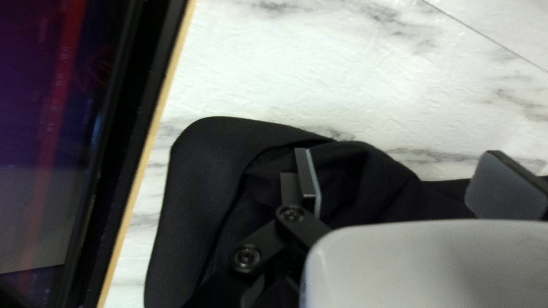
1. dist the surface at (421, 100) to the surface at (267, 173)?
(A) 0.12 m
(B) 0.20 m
(A) 0.12 m
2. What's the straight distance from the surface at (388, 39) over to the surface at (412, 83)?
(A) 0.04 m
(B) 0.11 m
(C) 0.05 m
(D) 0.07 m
(A) 0.04 m
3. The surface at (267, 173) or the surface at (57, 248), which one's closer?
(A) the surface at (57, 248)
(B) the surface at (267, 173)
(B) the surface at (267, 173)
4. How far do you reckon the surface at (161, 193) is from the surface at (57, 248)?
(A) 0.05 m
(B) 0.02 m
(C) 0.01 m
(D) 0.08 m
(D) 0.08 m
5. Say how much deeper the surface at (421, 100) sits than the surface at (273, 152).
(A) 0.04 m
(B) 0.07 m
(A) 0.04 m
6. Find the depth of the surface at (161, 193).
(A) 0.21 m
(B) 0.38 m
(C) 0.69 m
(A) 0.21 m
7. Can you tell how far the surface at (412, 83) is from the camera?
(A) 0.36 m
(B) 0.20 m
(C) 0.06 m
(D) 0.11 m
(B) 0.20 m
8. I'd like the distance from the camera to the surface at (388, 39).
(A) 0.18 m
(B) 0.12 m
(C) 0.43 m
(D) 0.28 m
(A) 0.18 m
